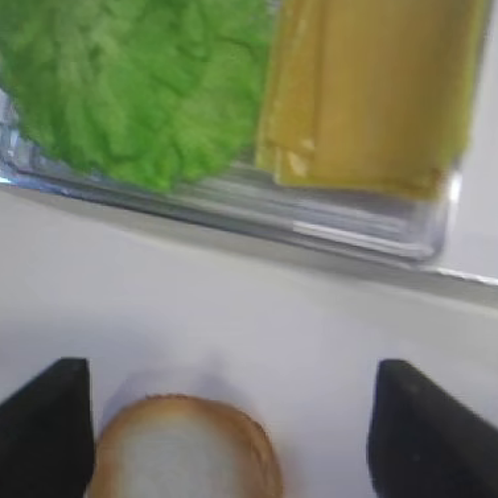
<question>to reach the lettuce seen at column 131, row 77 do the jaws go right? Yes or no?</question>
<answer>No.</answer>
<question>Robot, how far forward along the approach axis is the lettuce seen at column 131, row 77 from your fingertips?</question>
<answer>20.0 cm.</answer>
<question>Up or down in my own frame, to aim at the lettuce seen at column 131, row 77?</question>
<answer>Up.</answer>
